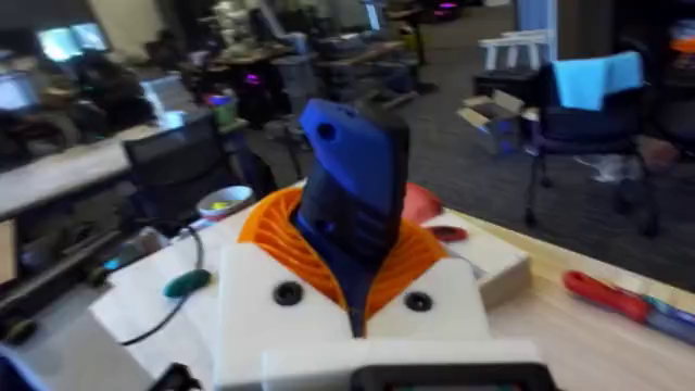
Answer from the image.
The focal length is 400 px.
The picture puts pixel [436, 160] at a depth of 3.2 metres.
Checking pixel [642, 204] against pixel [662, 142], the one with less depth is pixel [642, 204].
The estimated distance from pixel [642, 204] to pixel [409, 104] is 2.7 metres.
Depth-wise, of pixel [409, 104] and pixel [544, 98], the nearer is pixel [544, 98].
